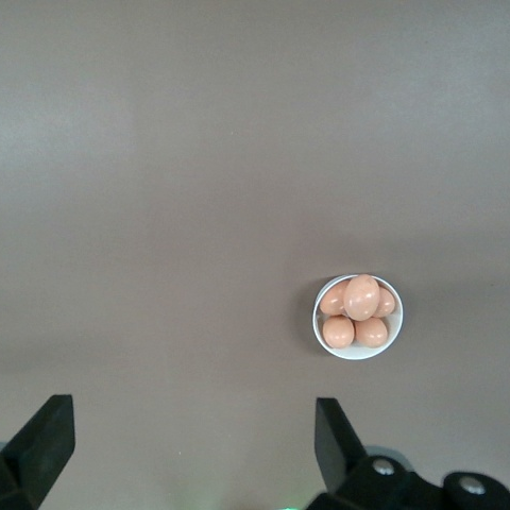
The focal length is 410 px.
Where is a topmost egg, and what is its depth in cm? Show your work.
Location: (361, 294)
Endpoints: (361, 274), (361, 320)
Span in pixels = 320 - 274 = 46 px
True span ≈ 6.1 cm
Depth = focal length * true span / span in pixels = 410 * 6.1 / 46 = 54.4 cm
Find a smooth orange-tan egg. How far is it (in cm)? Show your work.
Location: (337, 328)
Endpoints: (322, 332), (354, 332)
Span in pixels = 354 - 322 = 32 px
True span ≈ 4.2 cm
Depth = focal length * true span / span in pixels = 410 * 4.2 / 32 = 53.8 cm
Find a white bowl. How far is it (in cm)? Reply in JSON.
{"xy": [356, 351], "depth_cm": 57.4}
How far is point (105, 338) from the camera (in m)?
0.602
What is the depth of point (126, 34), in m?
0.514
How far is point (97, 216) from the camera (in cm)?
56.4
